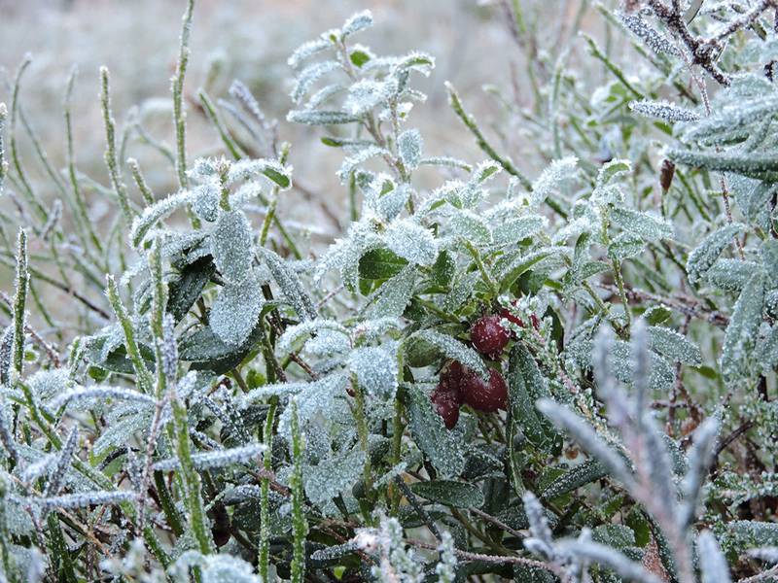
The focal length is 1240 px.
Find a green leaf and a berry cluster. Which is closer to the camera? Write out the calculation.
Green leaf: pixel (743, 330), depth ≈ 21.1 cm
Berry cluster: pixel (470, 380), depth ≈ 23.7 cm
Compare the depths: 21.1 < 23.7
Answer: green leaf
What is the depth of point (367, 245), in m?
0.23
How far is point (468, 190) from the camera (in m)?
0.24
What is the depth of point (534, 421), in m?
0.23
